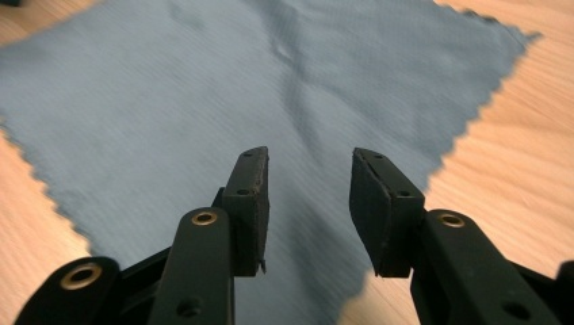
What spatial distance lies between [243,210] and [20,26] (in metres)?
0.233

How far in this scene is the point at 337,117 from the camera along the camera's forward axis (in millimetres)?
153

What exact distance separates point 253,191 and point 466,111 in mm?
134

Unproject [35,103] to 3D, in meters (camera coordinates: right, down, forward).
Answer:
(-0.139, -0.033, 0.162)

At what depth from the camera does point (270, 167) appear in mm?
139

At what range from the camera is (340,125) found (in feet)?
0.493

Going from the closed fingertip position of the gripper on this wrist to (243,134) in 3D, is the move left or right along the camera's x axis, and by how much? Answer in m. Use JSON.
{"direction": "left", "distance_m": 0.031}

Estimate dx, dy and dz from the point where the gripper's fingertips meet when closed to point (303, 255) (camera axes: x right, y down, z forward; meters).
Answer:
(-0.002, 0.031, 0.006)

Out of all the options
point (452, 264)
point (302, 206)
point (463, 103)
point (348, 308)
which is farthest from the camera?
point (463, 103)

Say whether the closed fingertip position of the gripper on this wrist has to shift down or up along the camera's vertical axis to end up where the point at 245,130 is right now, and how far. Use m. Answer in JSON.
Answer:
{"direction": "up", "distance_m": 0.023}

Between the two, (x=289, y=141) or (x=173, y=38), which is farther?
(x=173, y=38)

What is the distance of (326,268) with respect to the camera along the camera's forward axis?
0.116 m

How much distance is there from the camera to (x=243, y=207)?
0.071m

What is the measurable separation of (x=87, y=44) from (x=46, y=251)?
13.3cm

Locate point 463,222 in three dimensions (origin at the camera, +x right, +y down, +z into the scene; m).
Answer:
(0.040, 0.014, 0.066)

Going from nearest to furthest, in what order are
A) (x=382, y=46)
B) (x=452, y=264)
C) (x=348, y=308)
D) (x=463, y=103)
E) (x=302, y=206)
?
(x=452, y=264), (x=348, y=308), (x=302, y=206), (x=463, y=103), (x=382, y=46)

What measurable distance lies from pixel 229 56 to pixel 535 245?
177 mm

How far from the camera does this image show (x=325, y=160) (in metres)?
0.140

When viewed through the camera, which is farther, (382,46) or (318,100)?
(382,46)

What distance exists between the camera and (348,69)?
0.557ft

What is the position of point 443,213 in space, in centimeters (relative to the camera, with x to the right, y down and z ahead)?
(3.7, 1.2, 7.0)

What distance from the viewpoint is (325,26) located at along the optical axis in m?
0.190

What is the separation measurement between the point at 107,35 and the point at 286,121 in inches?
5.39

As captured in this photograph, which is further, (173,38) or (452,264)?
(173,38)

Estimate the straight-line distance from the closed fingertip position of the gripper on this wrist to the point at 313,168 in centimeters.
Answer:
2.6

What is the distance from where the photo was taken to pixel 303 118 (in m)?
0.153

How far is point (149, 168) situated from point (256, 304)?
8.0cm
